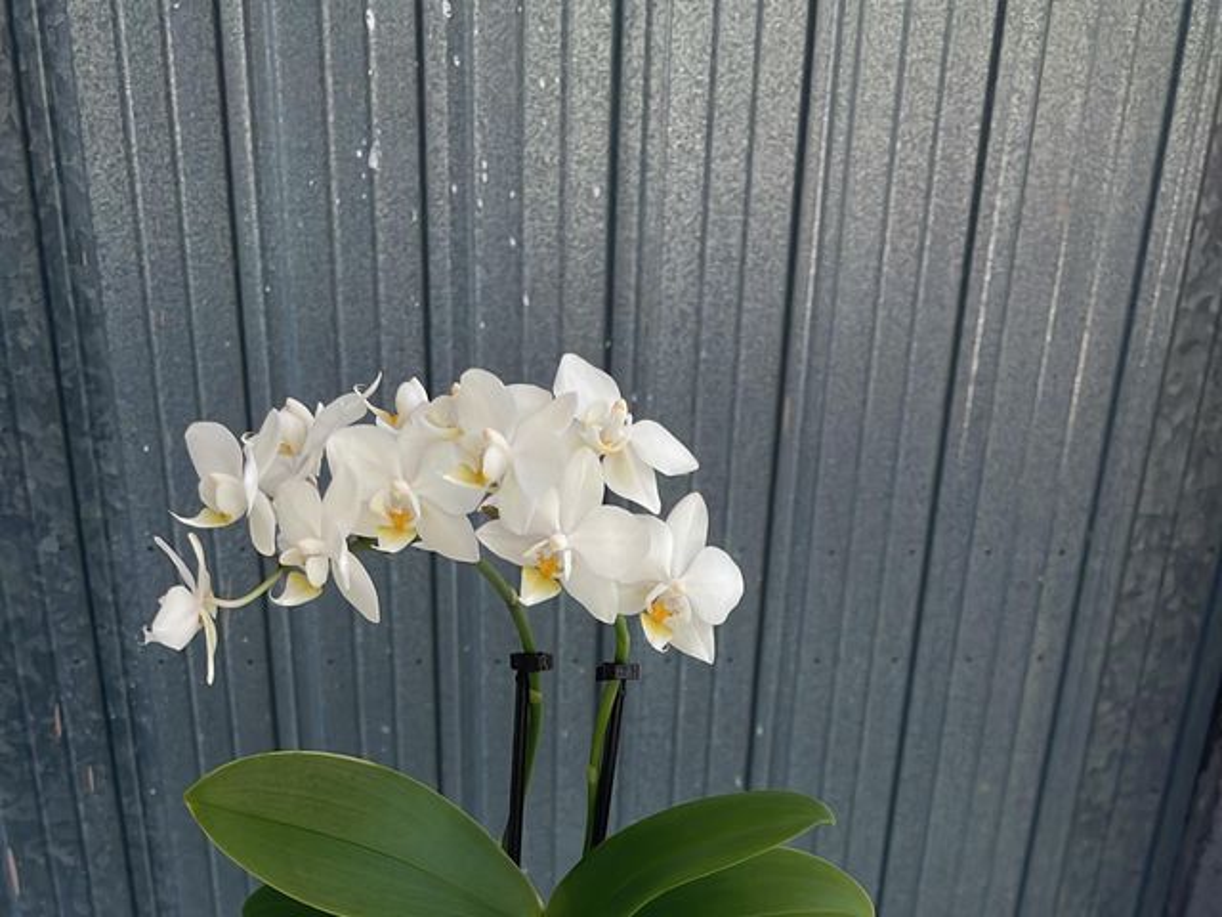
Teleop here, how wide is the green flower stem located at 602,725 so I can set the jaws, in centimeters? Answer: About 0.4 cm, judging by the image.
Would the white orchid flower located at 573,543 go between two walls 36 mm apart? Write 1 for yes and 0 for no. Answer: 0
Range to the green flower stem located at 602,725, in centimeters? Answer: Close to 53.5 cm.
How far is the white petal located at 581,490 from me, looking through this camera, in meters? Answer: Roughly 0.491 m.
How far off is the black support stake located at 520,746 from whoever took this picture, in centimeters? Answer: Maybe 55.1 cm.
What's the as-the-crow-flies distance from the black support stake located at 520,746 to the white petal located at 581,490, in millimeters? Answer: The distance is about 107 mm.
